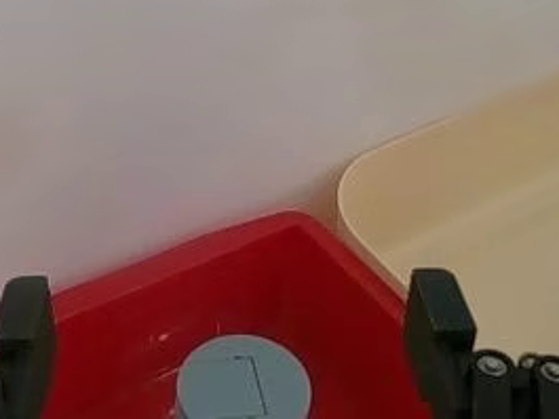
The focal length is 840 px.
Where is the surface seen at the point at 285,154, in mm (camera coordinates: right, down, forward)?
(2, -26, 407)

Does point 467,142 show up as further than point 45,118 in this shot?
Yes

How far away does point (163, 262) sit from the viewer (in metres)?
0.379

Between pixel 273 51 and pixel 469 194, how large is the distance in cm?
19.3

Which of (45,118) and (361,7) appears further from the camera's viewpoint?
(361,7)

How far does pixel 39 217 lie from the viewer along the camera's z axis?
0.337m

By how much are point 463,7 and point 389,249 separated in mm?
139

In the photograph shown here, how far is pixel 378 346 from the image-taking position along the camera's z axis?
1.220 feet

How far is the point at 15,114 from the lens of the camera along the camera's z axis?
30.4cm

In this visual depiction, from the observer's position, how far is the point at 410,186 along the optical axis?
18.41 inches

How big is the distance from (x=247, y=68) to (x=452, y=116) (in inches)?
6.08

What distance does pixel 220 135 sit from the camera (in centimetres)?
37.4

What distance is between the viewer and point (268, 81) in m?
0.374

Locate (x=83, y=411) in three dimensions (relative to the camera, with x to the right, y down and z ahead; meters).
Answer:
(-0.093, 0.096, 0.387)

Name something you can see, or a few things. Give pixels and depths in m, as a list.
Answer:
- cream tub (524, 188): 0.536 m

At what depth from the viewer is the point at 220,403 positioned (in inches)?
11.88

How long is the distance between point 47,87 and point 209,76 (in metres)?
0.073

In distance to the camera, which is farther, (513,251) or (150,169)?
(513,251)
